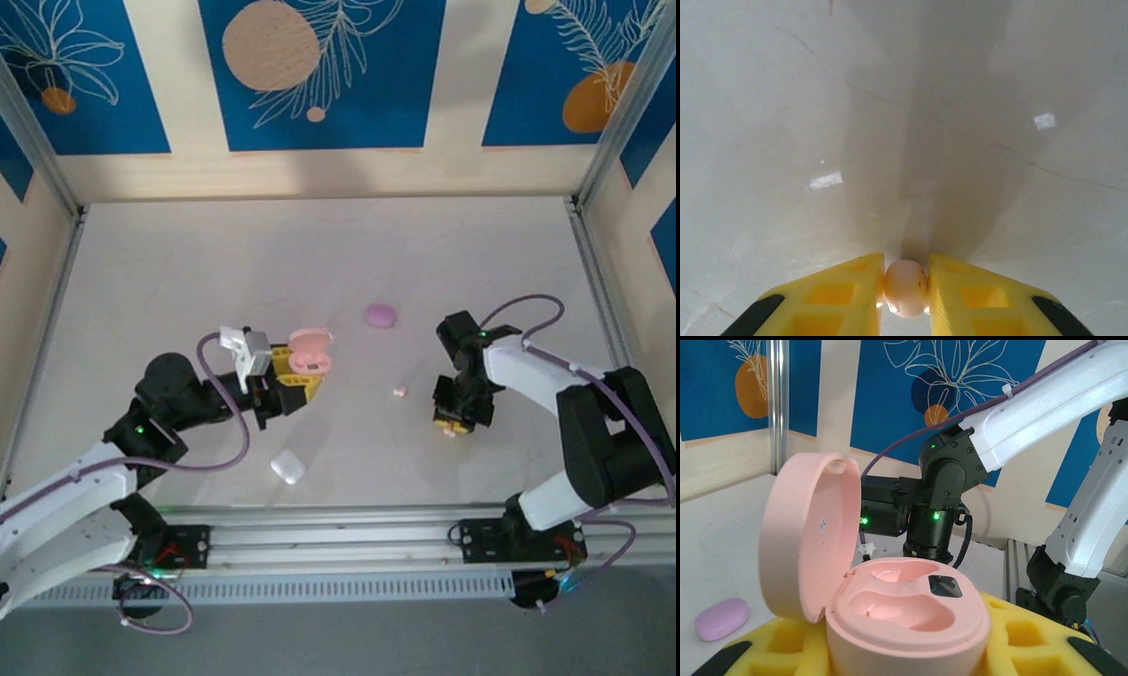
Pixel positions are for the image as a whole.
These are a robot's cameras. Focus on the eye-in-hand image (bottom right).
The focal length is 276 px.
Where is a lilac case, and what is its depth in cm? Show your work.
Location: (723, 618)
Edges: (715, 605), (729, 634)
Apparent size = sqrt((729 - 715)^2 + (634 - 605)^2) = 32 px
Real size ≈ 4.3 cm
Distance = focal length * real size / apparent size = 276 * 4.3 / 32 = 37.1 cm
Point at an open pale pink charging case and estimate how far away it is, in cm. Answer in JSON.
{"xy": [907, 620], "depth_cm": 7.1}
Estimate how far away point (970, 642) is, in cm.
6.1
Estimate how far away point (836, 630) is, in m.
0.063
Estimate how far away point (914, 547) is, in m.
0.345
